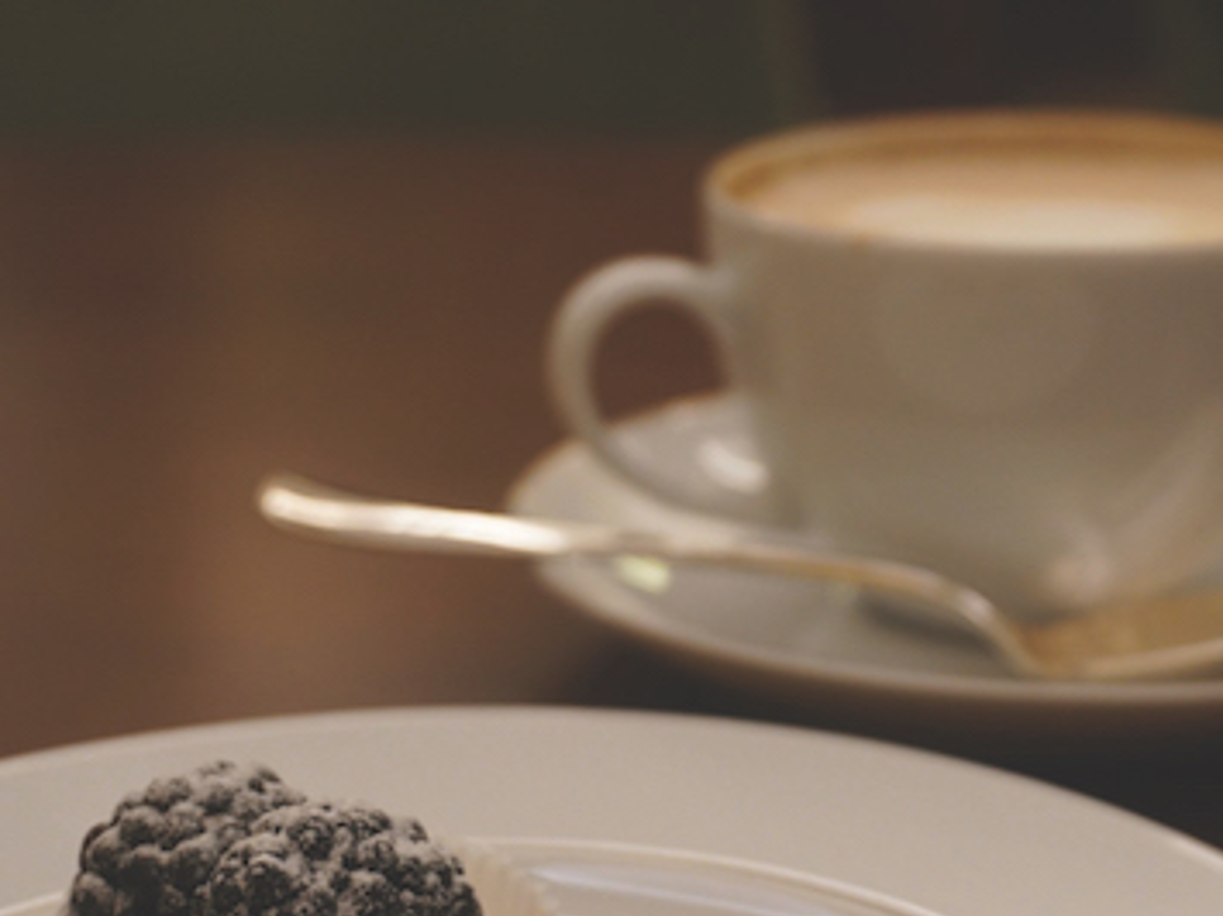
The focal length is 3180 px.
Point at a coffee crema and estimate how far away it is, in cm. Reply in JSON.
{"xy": [1062, 194], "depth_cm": 44.6}
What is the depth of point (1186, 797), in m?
0.376
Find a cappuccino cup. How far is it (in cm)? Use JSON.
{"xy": [1021, 342], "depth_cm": 39.6}
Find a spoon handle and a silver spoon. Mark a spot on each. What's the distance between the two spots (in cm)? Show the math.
Spoon handle: at (580, 538), depth ≈ 40.5 cm
Silver spoon: at (1021, 642), depth ≈ 40.0 cm
Difference across the image ≈ 5.7 cm
Depth difference = 40.5 - 40.0 = 0.5 cm
Total distance = √(difference across the image² + depth difference²) = √(5.7² + 0.5²) = 5.7 cm
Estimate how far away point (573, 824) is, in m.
0.347
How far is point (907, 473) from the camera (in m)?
0.408
